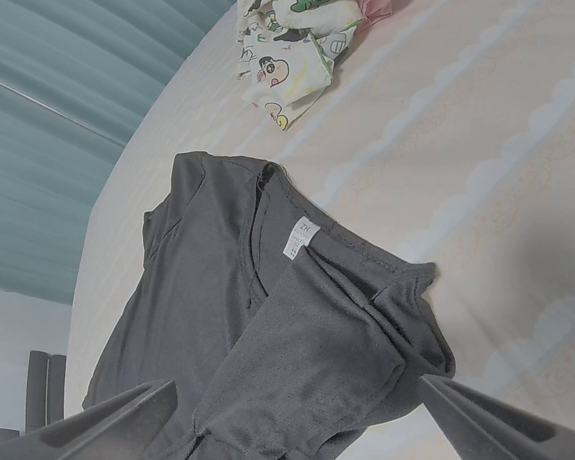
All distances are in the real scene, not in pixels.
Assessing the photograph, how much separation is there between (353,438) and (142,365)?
27.7 cm

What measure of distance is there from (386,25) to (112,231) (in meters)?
0.735

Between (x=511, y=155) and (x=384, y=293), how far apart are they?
0.106 meters

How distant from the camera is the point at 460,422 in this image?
55mm

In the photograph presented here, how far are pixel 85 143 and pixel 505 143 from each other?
184.0cm

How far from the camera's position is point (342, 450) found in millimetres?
114

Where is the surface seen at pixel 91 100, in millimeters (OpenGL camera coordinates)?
(-1073, 730, -1183)

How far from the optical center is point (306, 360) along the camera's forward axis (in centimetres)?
14.3

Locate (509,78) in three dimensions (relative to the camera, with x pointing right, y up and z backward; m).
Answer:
(0.144, 0.103, -0.129)

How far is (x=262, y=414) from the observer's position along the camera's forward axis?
0.472 feet

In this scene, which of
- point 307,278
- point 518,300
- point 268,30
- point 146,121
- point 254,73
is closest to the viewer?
point 518,300

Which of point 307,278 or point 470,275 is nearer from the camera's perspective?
point 470,275

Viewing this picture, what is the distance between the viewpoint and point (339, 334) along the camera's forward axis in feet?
0.449

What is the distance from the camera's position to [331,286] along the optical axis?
0.153 m

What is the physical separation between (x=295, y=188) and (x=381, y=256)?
0.323 ft

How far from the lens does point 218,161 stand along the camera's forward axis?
30.5cm

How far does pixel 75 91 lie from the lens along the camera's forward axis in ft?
3.634

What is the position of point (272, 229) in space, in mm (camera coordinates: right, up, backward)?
(-12, 0, -215)

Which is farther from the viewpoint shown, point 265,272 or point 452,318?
point 265,272

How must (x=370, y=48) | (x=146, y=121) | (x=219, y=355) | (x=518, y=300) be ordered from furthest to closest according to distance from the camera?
(x=146, y=121), (x=370, y=48), (x=219, y=355), (x=518, y=300)

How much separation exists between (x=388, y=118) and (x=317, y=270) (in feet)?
0.405

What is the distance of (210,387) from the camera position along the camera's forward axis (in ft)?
0.575

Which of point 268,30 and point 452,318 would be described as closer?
point 452,318
